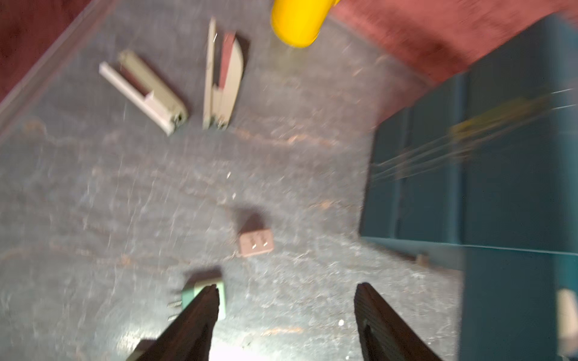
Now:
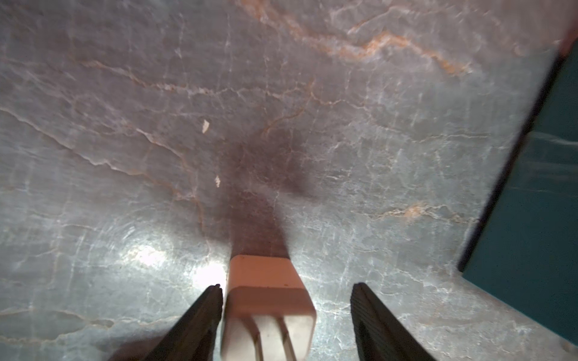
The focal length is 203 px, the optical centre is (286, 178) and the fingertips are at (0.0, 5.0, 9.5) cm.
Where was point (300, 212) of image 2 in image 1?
[269, 207]
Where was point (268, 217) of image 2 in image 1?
[255, 211]
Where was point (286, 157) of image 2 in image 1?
[261, 184]
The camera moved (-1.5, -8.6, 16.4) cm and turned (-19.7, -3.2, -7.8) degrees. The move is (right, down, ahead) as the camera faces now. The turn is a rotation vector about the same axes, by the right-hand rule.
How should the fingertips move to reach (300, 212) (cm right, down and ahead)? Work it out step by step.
In image 1: (269, 207)
Lens distortion: small
Corrected for the turn = (269, 207) rotated by (19.7, 3.2, 7.8) degrees = (281, 135)
Disparity in y = 135 − 212 = -77 px
Pixels from centre = 135 − 178 = -43 px
Depth = (focal length × move down − pixels from centre × move ahead) / disparity = (203 × (-8.6) − (-43) × 16.4) / (-77) = (-1745.8 − (-705.2)) / (-77) = -1040.6 / (-77) = 13.5 cm
Right of the camera ≈ 0.9 cm
Down from the camera ≈ 2.1 cm
Offset = (right, down, depth) − fingertips = (0.9, 2.1, 13.5) − (0.0, 5.0, 9.5) = (0.9, -2.9, 4.0) cm
Would the fingertips close on that exact spot? no
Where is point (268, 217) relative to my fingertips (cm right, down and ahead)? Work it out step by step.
In image 1: (255, 211)
Lens distortion: small
Corrected for the turn = (255, 211) rotated by (19.7, 3.2, 7.8) degrees = (267, 137)
Disparity in y = 137 − 217 = -80 px
Pixels from centre = 137 − 178 = -41 px
Depth = (focal length × move down − pixels from centre × move ahead) / disparity = (203 × (-8.6) − (-41) × 16.4) / (-80) = (-1745.8 − (-672.4)) / (-80) = -1073.4 / (-80) = 13.4 cm
Right of the camera = (x − centre x) × depth / focal length = (268 − 286) × 13.4 / 203 = -1.2 cm
Down from the camera = (y − centre y) × depth / focal length = (217 − 178) × 13.4 / 203 = 2.6 cm
Offset = (right, down, depth) − fingertips = (-1.2, 2.6, 13.4) − (0.0, 5.0, 9.5) = (-1.2, -2.4, 3.9) cm
Would the fingertips close on that exact spot? no
